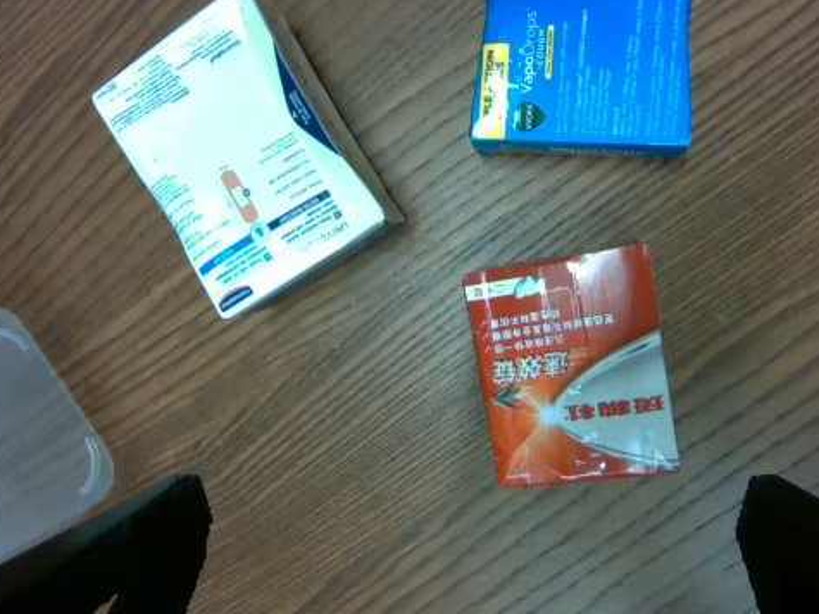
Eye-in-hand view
> What lateral and vertical jog brings the TCP onto the line toward the blue box @ <583, 61>? Measure in cm. No need to be exact.
right 4 cm; up 7 cm
> Is my end effector aligned on the red box @ <564, 313> inside 2 cm? Return a boolean.
false
> How much further along its pointing direction must the tool tip go to reach the level of the red box @ <564, 313>? Measure in cm. No need to be exact.
12 cm
